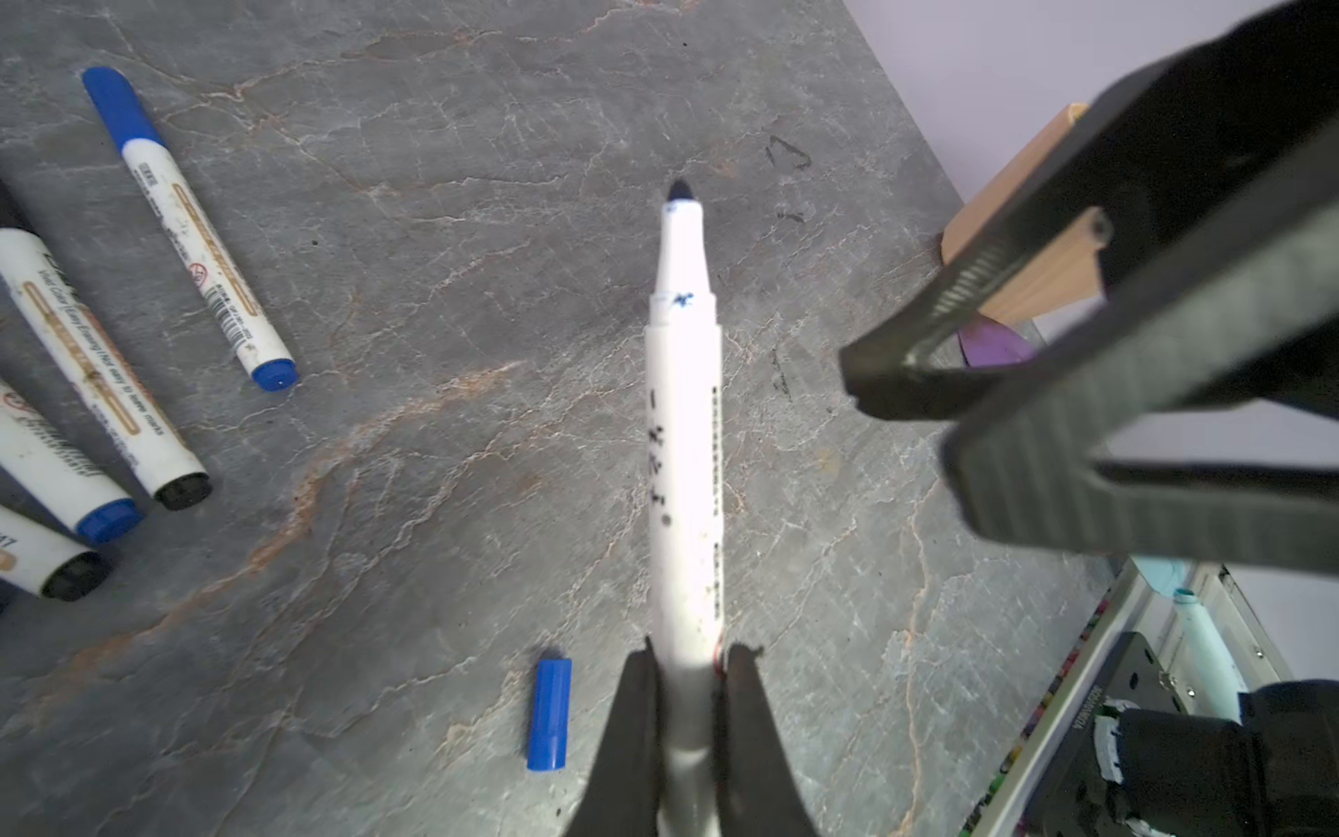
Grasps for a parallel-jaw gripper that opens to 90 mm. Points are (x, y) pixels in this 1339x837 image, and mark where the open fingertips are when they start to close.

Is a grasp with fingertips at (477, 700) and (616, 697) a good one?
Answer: Yes

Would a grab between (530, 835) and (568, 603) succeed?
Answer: Yes

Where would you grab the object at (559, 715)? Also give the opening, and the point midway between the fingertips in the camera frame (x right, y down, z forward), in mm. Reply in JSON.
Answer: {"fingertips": [[502, 711], [593, 708]], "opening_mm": 35, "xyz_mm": [-50, 108, 183]}

